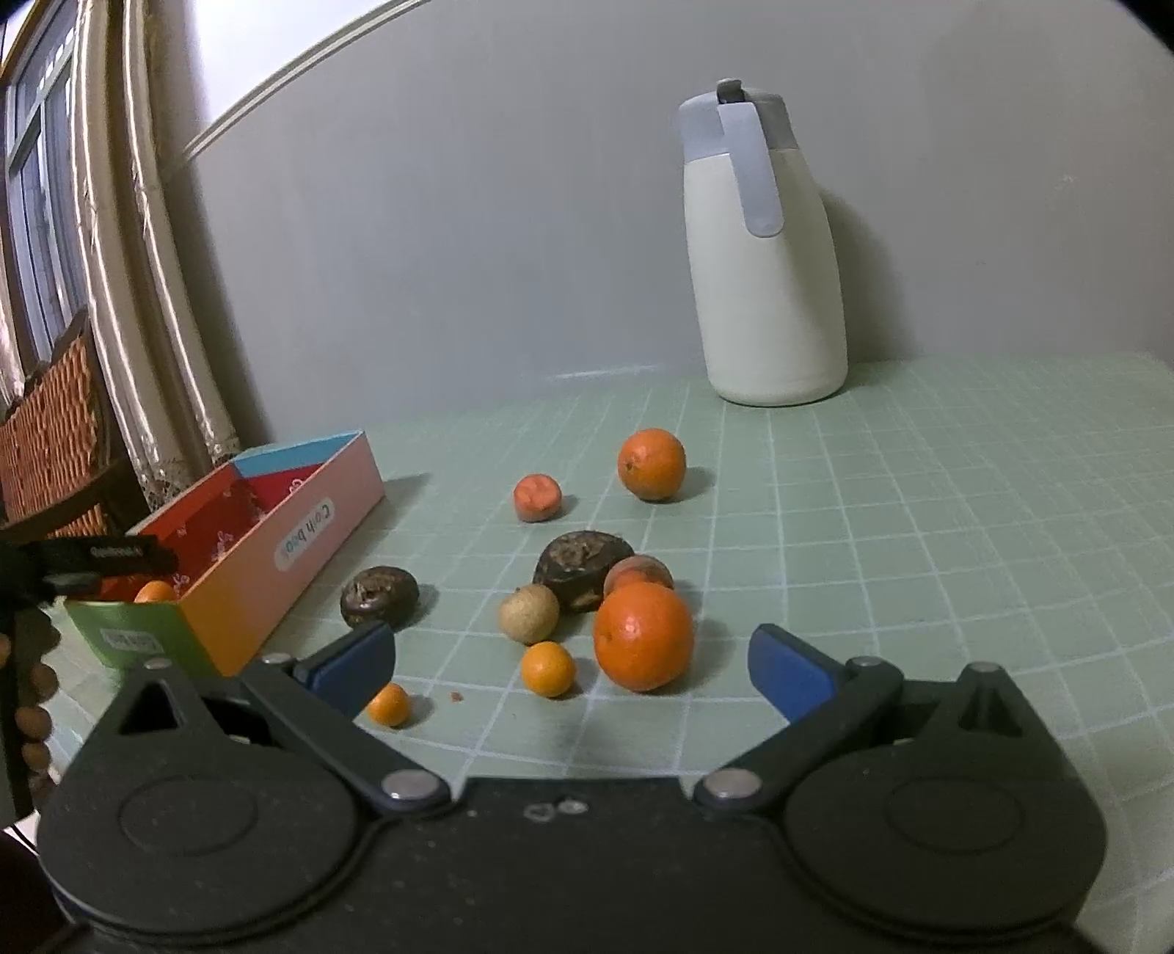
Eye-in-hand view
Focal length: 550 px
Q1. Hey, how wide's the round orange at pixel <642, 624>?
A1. Approximately 36 mm

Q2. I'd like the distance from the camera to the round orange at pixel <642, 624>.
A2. Approximately 186 mm

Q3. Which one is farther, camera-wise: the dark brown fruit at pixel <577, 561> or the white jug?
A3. The white jug

